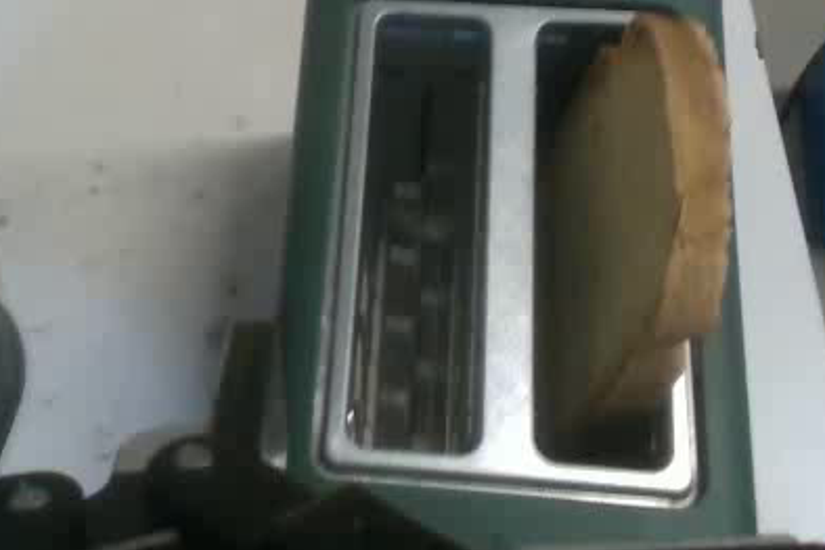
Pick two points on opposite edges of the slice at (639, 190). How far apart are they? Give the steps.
True span ≈ 10.6 cm
Opposite edges: (636, 416), (643, 14)
Apparent span = √((643 - 636)² + (416 - 14)²) = 402 px
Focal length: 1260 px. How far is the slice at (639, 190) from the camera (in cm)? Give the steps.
Distance from the camera = focal length × true span / apparent span = 1260 × 10.6 / 402 = 33.2 cm
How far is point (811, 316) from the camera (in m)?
0.501
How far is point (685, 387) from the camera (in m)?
0.329
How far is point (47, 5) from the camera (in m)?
0.570
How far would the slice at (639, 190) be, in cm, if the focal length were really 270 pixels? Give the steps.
Distance from the camera = focal length × true span / apparent span = 270 × 10.6 / 402 = 7.1 cm
